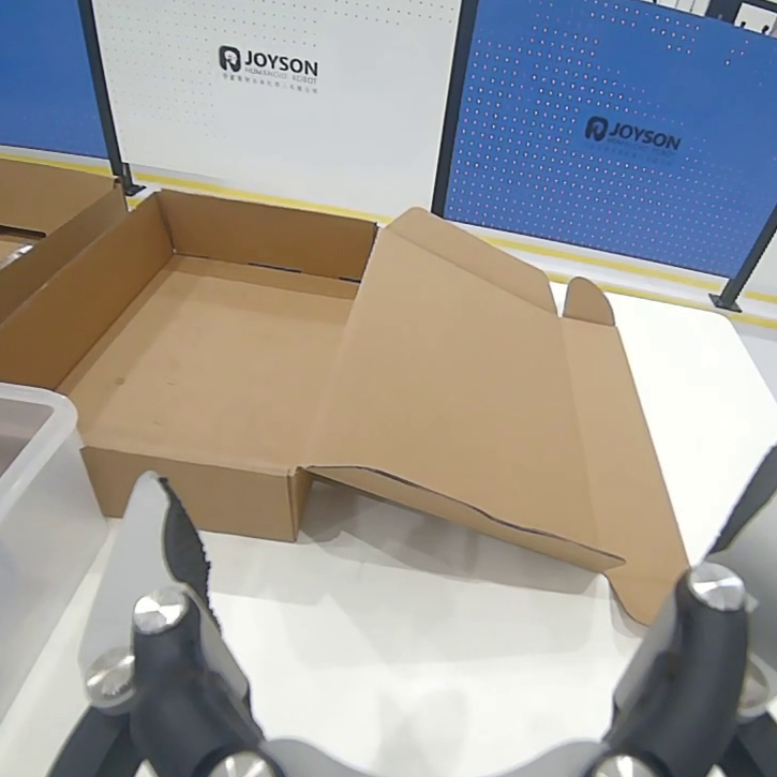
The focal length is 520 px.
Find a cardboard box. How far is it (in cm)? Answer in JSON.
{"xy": [218, 347], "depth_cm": 43.0}
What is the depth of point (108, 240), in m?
0.413
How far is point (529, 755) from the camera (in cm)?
25.8
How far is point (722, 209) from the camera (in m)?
2.271
